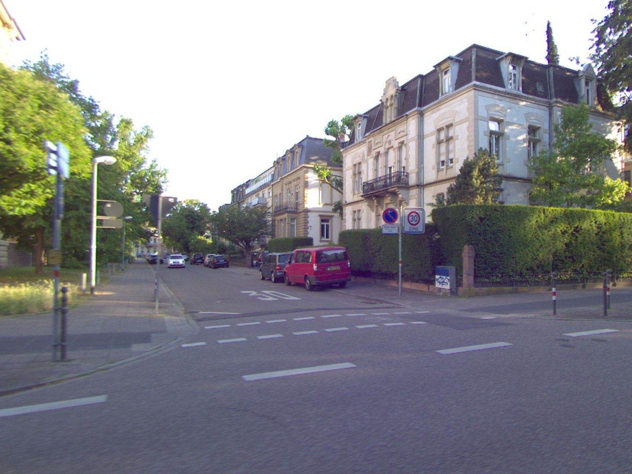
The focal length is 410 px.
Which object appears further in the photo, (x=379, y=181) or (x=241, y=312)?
(x=379, y=181)

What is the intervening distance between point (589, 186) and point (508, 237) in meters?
9.90

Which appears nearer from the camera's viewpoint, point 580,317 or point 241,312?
point 580,317

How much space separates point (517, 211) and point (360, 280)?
8609mm

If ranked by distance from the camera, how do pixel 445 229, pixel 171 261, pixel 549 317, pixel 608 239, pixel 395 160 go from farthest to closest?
pixel 171 261 > pixel 395 160 > pixel 608 239 > pixel 445 229 > pixel 549 317

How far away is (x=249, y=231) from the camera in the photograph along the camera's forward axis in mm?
50074

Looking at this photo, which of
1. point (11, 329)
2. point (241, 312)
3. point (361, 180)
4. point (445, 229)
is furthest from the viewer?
point (361, 180)

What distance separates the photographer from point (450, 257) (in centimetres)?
1488

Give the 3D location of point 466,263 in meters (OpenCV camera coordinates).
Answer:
(5.32, 0.89, 14.11)

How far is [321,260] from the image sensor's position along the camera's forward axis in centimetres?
1926

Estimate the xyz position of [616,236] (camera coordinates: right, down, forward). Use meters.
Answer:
(13.54, -0.02, 17.54)

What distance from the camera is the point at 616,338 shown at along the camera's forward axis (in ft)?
22.3

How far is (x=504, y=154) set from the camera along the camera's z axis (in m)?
23.1

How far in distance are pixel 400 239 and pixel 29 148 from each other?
12.3 m

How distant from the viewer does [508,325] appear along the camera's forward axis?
8.41 meters

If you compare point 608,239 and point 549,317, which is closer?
point 549,317

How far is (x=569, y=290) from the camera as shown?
15.1m

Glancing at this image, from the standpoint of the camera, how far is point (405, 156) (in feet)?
89.5

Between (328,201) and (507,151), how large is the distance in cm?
2605

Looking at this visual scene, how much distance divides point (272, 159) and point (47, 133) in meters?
47.8

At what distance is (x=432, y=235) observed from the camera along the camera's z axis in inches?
689

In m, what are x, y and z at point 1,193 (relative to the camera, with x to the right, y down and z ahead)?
(-7.55, -1.01, 10.61)

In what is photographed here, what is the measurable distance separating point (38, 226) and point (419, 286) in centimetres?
2011
